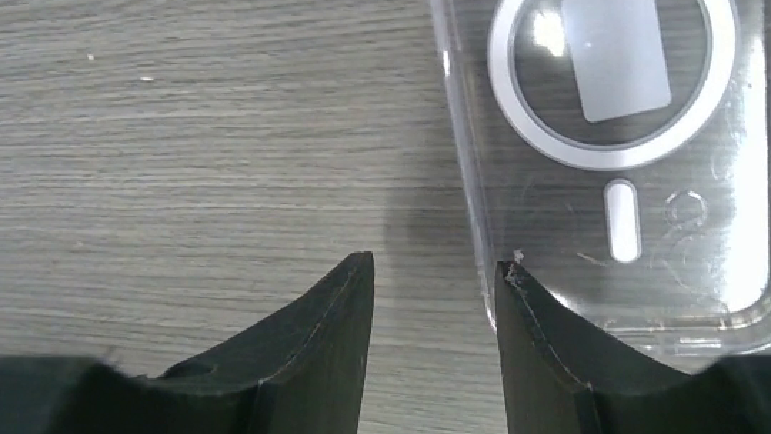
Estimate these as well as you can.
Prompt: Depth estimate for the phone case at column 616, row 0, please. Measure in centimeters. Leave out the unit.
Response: 12.7

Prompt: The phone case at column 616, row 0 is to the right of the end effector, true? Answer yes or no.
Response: yes

